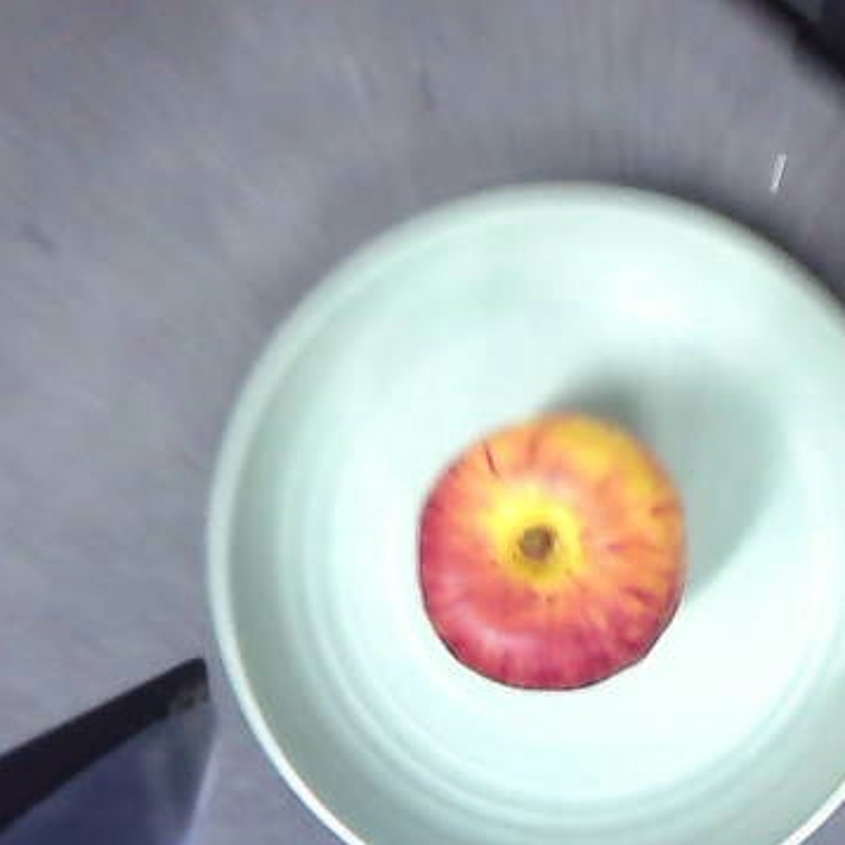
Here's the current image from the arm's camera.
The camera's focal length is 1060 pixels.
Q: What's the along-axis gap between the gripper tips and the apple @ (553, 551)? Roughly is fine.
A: 11 centimeters in the pointing direction.
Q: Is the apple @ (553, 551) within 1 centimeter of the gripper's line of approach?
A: no
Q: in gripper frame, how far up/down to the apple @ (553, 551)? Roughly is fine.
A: Go 3 centimeters down.
